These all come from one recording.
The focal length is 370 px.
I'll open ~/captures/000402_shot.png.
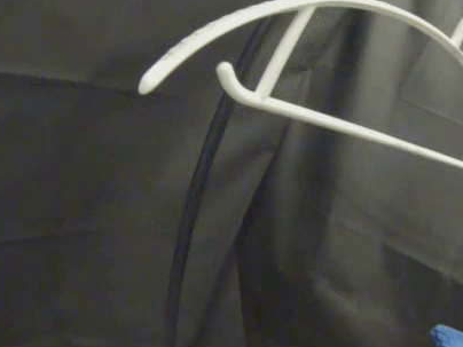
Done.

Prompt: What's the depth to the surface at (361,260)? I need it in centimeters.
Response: Approx. 84.9 cm.

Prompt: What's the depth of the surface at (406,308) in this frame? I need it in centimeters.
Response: Approx. 75.4 cm.

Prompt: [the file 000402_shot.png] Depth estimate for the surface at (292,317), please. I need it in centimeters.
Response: Approx. 97.5 cm.

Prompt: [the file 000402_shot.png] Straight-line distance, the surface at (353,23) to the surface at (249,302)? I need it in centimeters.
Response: Approx. 102.7 cm.

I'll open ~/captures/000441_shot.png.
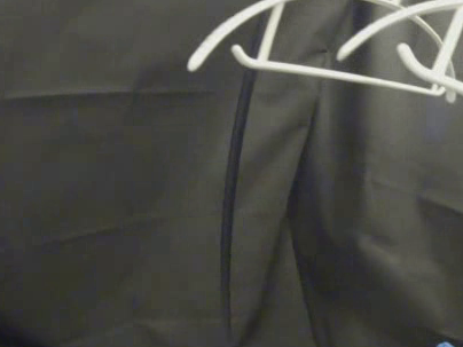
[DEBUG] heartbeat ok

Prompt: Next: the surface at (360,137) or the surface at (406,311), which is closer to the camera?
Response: The surface at (406,311).

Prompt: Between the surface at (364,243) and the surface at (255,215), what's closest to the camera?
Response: The surface at (364,243).

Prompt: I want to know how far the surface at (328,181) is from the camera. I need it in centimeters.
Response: Approx. 109.5 cm.

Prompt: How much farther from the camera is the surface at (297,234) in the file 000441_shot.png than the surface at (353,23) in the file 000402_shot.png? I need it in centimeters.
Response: 21.2 cm.

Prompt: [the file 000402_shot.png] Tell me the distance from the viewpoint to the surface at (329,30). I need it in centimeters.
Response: Approx. 101.2 cm.

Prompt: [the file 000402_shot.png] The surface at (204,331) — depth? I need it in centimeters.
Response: Approx. 108.3 cm.

